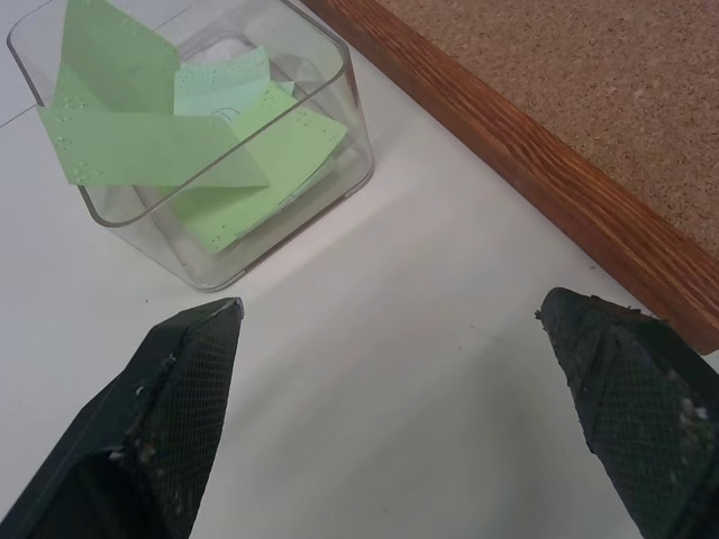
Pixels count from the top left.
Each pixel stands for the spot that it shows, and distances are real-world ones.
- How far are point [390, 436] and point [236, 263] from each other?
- 0.094 meters
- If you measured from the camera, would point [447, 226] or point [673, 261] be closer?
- point [673, 261]
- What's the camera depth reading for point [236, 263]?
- 0.185 meters
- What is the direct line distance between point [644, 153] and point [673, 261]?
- 0.048 meters
